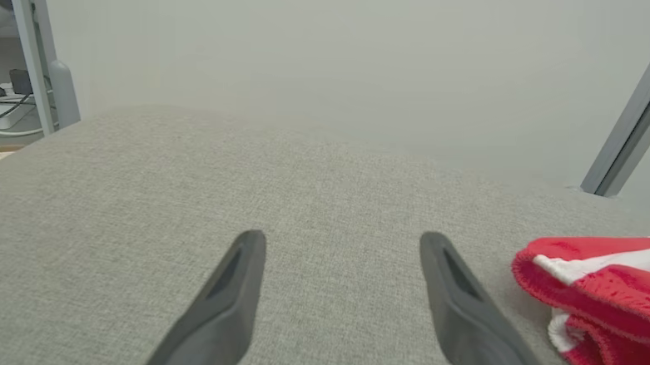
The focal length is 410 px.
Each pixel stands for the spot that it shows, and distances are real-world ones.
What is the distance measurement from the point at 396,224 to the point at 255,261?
20.2cm

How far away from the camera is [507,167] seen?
0.687 meters

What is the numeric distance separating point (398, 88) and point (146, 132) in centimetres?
42.0

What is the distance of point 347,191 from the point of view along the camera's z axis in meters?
0.318

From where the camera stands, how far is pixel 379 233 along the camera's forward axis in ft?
0.891

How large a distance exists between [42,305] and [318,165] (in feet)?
0.710

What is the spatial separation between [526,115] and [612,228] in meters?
0.365

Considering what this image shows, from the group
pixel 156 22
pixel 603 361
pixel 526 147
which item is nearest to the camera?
pixel 603 361

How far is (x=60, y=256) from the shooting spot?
22.9cm

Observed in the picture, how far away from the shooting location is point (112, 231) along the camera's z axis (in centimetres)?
25.2

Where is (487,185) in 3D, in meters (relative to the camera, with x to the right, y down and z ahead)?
(0.147, 0.003, 0.362)

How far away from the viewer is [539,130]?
25.44 inches

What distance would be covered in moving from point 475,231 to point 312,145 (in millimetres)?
180

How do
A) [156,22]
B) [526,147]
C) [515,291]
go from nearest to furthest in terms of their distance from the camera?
1. [515,291]
2. [526,147]
3. [156,22]

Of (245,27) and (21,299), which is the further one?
(245,27)

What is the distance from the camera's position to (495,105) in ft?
2.127

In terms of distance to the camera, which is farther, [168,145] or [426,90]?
[426,90]

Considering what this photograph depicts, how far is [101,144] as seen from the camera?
0.358 meters

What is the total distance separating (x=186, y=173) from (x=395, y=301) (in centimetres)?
19.0

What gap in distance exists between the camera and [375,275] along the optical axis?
235 mm

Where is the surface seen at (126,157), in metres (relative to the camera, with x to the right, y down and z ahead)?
(-0.156, -0.019, 0.336)

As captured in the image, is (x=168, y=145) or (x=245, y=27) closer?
(x=168, y=145)

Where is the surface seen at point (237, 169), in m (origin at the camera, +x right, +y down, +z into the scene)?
(-0.069, -0.010, 0.332)
